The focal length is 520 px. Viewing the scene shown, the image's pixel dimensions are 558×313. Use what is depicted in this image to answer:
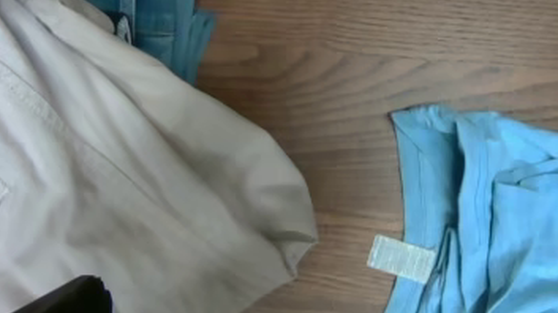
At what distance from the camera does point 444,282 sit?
1.254ft

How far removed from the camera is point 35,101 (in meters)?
0.29

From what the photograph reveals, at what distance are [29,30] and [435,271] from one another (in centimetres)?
31.6

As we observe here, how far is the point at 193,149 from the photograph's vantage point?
1.033 ft

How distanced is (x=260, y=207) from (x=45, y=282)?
0.419 ft

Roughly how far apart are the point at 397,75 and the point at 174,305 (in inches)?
8.90

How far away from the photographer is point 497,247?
0.37m

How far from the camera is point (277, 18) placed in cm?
39.7

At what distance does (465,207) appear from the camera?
0.37m

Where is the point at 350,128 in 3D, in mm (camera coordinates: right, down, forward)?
(56, -22, 396)

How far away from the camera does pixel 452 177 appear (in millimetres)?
386

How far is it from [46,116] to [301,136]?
0.18m

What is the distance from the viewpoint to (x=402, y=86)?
38.9cm

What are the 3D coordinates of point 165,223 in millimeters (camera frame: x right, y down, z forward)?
(-66, 39, 317)

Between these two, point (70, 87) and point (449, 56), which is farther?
point (449, 56)

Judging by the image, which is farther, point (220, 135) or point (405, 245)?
point (405, 245)

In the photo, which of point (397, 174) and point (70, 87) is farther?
point (397, 174)

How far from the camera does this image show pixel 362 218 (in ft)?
1.31

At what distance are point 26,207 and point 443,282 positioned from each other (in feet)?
0.93

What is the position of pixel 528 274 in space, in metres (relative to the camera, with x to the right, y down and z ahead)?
(0.186, 0.088, 0.368)

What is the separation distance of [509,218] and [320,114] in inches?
6.46
